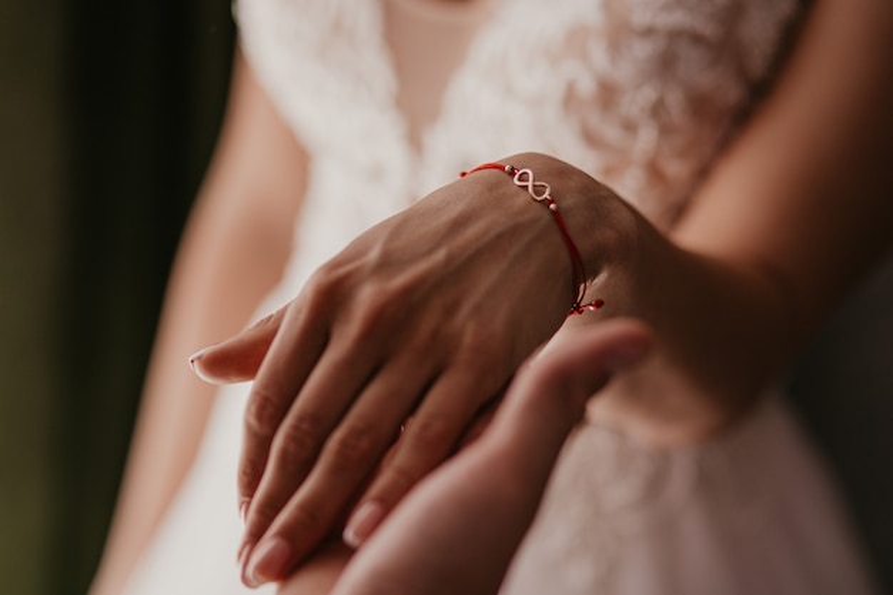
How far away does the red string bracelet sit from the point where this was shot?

40.6 centimeters

